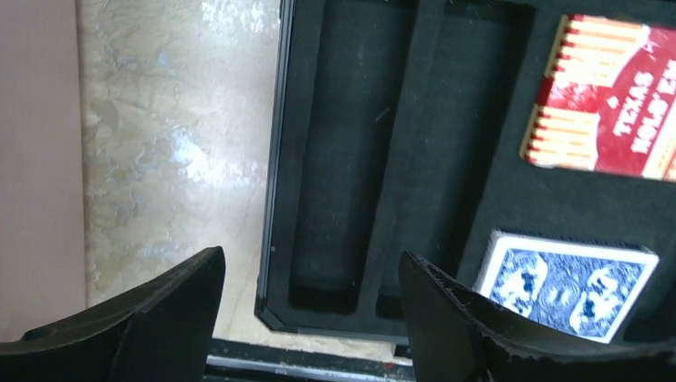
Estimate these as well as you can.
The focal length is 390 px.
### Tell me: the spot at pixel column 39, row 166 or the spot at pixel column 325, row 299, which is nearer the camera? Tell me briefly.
I'd say the spot at pixel column 39, row 166.

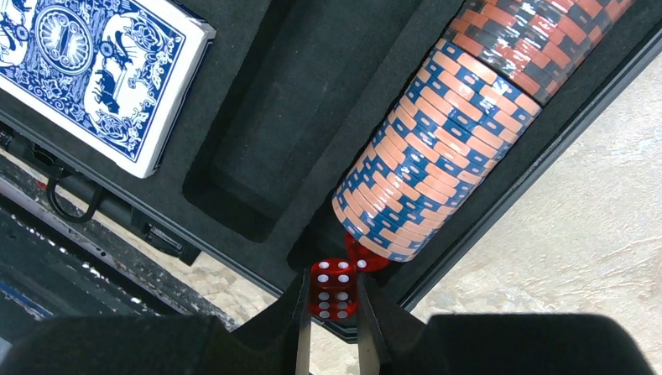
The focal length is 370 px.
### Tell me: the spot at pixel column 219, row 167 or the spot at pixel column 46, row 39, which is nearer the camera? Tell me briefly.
I'd say the spot at pixel column 46, row 39.

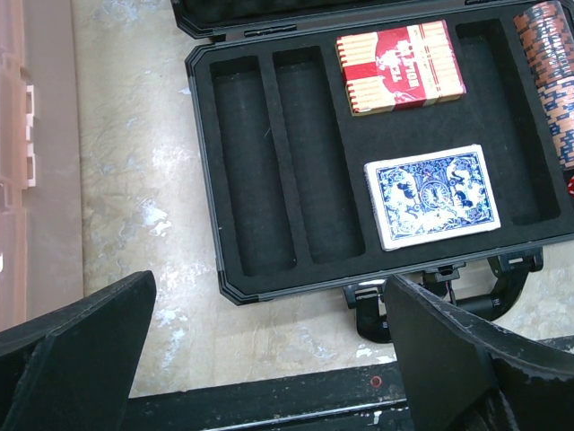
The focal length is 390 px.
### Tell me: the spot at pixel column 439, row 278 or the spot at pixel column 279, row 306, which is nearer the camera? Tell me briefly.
I'd say the spot at pixel column 439, row 278.

